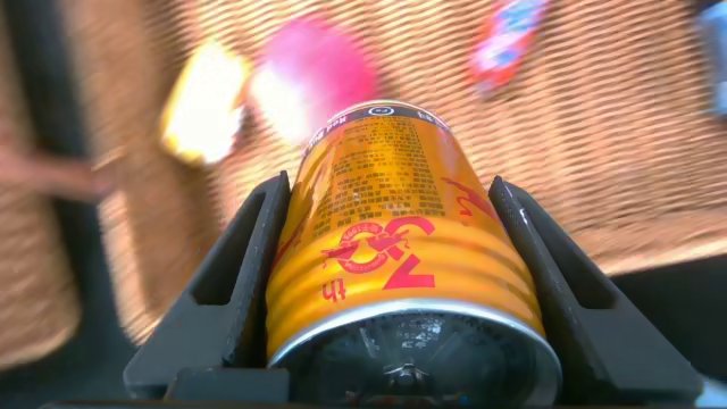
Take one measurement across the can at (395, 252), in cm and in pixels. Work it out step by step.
Real span: about 5.8 cm
Edges: (277, 252), (516, 252)
Span in the image = 516 - 277 = 239 px
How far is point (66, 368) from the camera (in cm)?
26.7
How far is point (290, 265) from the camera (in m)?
0.086
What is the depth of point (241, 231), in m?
0.104
